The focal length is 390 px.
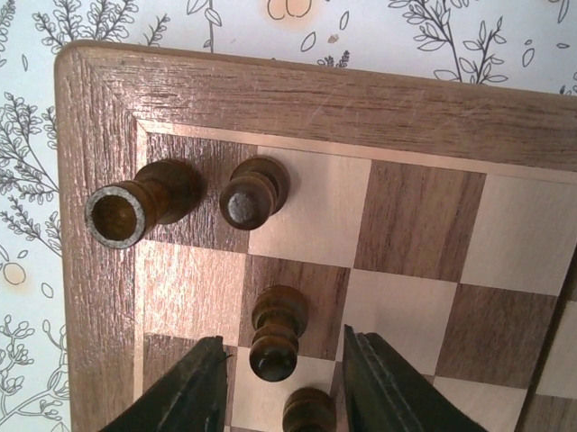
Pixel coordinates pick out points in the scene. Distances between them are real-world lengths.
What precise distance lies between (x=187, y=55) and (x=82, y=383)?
110mm

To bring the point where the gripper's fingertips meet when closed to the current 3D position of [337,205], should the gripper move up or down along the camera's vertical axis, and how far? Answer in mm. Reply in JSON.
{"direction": "up", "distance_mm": 38}

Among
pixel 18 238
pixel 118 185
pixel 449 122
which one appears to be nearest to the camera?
pixel 118 185

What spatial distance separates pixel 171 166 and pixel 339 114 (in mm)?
45

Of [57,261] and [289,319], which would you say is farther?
[57,261]

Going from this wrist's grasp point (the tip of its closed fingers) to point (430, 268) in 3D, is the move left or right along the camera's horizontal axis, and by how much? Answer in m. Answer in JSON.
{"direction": "right", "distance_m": 0.038}

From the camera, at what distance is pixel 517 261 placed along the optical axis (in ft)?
0.343

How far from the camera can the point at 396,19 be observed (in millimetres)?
115

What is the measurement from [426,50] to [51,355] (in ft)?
0.583

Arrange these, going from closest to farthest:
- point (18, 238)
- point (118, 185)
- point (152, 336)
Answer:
point (118, 185)
point (152, 336)
point (18, 238)

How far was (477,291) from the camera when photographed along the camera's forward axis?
0.353 ft

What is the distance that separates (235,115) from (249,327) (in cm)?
6.2

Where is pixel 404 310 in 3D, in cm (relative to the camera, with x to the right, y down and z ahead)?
(3.3, 2.7, 11.1)

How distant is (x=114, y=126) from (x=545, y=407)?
0.490 feet

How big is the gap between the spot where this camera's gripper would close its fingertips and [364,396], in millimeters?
21

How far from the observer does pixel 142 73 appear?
100 mm

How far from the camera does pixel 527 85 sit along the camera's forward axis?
0.385 feet

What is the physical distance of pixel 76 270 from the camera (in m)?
0.116

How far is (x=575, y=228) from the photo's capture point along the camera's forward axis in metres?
0.101

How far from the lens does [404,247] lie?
0.348 ft

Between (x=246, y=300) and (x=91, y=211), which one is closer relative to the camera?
(x=91, y=211)

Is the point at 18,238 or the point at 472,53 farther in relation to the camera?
the point at 18,238

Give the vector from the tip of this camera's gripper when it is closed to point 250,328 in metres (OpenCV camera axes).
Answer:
(-0.013, -0.001, 0.021)

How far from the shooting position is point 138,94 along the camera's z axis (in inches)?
3.99

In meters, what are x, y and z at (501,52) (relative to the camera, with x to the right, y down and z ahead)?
(0.064, -0.049, 0.116)

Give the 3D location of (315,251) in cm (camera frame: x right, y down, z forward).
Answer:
(0.8, 1.0, 10.8)
